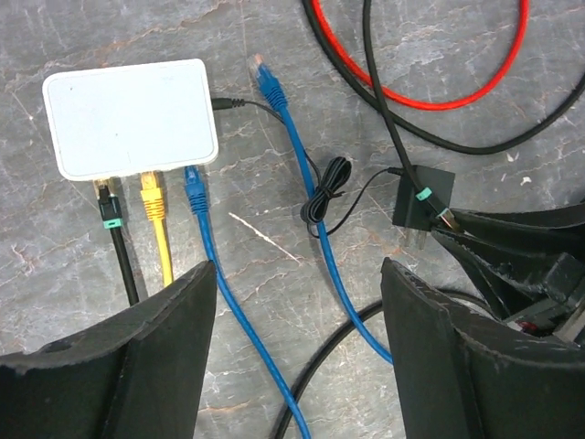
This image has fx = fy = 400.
<question>Let me check the distance from the surface at <289, 323> to the surface at <271, 84>.
[A] 65.7 cm [B] 27.8 cm [C] 42.7 cm [D] 18.1 cm</question>
<answer>[D] 18.1 cm</answer>
<question>Let me check the distance from the surface at <462, 172> to the surface at <58, 263>.
[A] 5.8 cm [B] 18.1 cm [C] 31.9 cm [D] 10.2 cm</question>
<answer>[C] 31.9 cm</answer>
<question>Let me check the distance from the surface at <545, 288> to the surface at <271, 345>.
[A] 6.9 cm [B] 11.7 cm [C] 4.1 cm [D] 19.8 cm</question>
<answer>[D] 19.8 cm</answer>
